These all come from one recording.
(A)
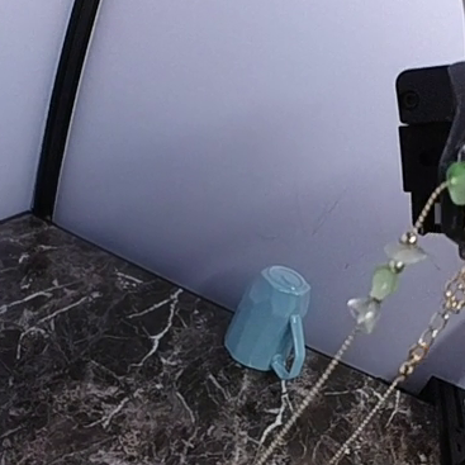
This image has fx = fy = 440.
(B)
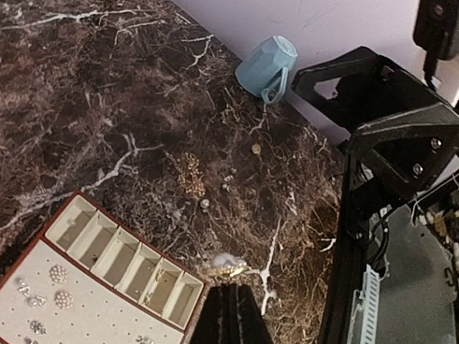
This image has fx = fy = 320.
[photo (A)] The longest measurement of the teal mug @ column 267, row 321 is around 5.1 inches.
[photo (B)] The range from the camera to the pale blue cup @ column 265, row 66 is 22.9 inches.
